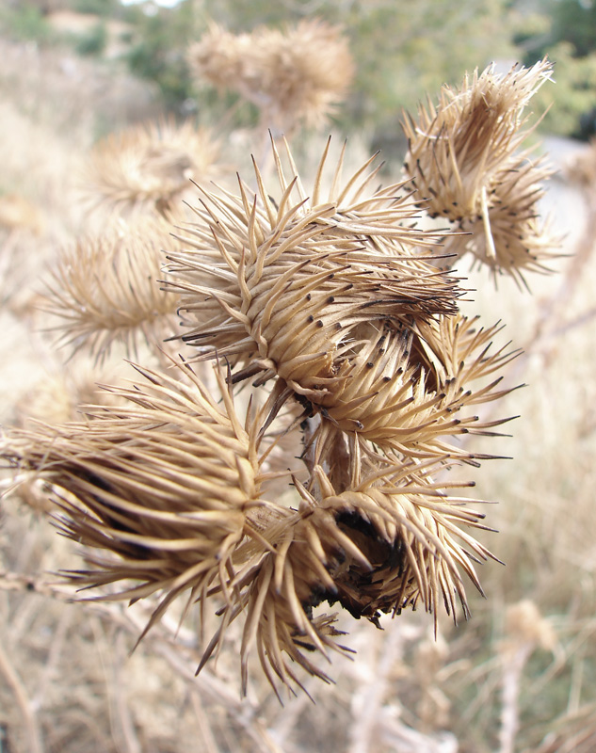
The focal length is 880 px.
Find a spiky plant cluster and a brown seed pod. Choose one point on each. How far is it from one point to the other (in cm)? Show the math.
Spiky plant cluster: pixel (483, 168), depth ≈ 16.8 cm
Brown seed pod: pixel (304, 274), depth ≈ 14.3 cm
Offset in the image plane ≈ 4.2 cm
Depth offset = 16.8 − 14.3 = 2.5 cm
Straight-line distance = √(offset in the image plane² + depth offset²) = √(4.2² + 2.5²) = 4.9 cm
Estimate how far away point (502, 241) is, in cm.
18.6
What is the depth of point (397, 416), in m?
0.140
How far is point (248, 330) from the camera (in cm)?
14.5
